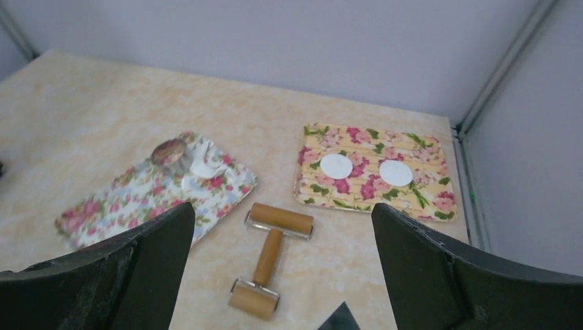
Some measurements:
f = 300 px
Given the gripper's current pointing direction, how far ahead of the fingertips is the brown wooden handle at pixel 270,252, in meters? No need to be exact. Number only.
0.11
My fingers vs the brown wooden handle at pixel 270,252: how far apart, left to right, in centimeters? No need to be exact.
left: 3
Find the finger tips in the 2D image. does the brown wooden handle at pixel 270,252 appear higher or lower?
lower
